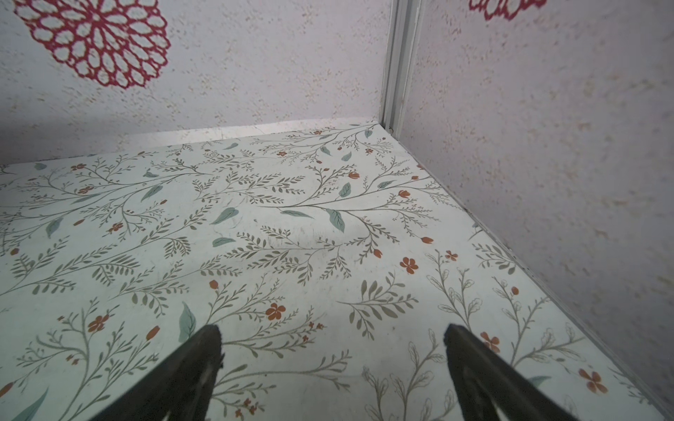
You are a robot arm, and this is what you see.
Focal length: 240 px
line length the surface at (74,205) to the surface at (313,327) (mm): 333
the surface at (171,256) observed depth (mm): 235
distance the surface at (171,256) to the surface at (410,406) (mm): 239
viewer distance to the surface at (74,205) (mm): 290
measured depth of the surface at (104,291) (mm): 207
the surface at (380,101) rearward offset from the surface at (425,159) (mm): 71
